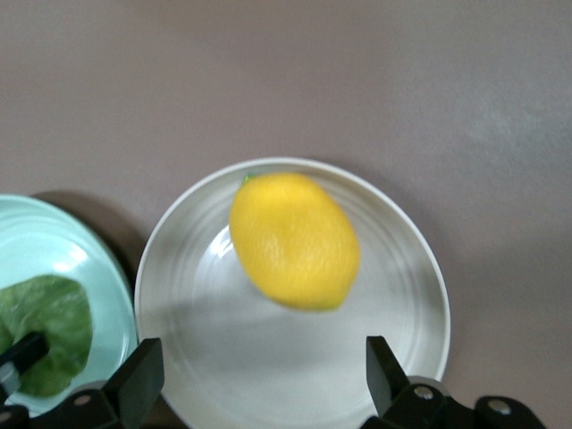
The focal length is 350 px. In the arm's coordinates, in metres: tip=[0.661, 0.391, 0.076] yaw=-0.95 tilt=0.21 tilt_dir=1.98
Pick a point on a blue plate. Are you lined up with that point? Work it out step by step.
Blue plate: pixel (45, 240)
Where the gripper would land: (293, 296)
Gap right in the image ≈ -0.183 m
Gap up in the image ≈ 0.036 m
Image right, in the arm's axes = (cos(yaw), sin(yaw)) = (cos(-0.95), sin(-0.95)) = (0.582, -0.813)
Image up, in the arm's axes = (-sin(yaw), cos(yaw)) = (0.813, 0.582)
Move = gap right · image right + gap up · image up = -0.183 · (0.582, -0.813) + 0.036 · (0.813, 0.582) = (-0.077, 0.170) m
New position = tip + move = (0.661, 0.391) + (-0.077, 0.170) = (0.584, 0.561) m
Length of the move = √((-0.077)² + 0.170²) = 0.187 m
Lined up (within 0.02 m)? 0.187 ≥ 0.02, so no
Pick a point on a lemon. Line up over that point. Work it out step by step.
Lemon: pixel (295, 240)
Where the gripper would land: (293, 296)
Gap right in the image ≈ 0.013 m
Gap up in the image ≈ 0.046 m
Image right, in the arm's axes = (cos(yaw), sin(yaw)) = (cos(-0.95), sin(-0.95)) = (0.582, -0.813)
Image up, in the arm's axes = (-sin(yaw), cos(yaw)) = (0.813, 0.582)
Move = gap right · image right + gap up · image up = 0.013 · (0.582, -0.813) + 0.046 · (0.813, 0.582) = (0.045, 0.016) m
New position = tip + move = (0.661, 0.391) + (0.045, 0.016) = (0.706, 0.407) m
Length of the move = √(0.045² + 0.016²) = 0.048 m
Lined up before the move (within 0.02 m)? 0.048 ≥ 0.02, so no
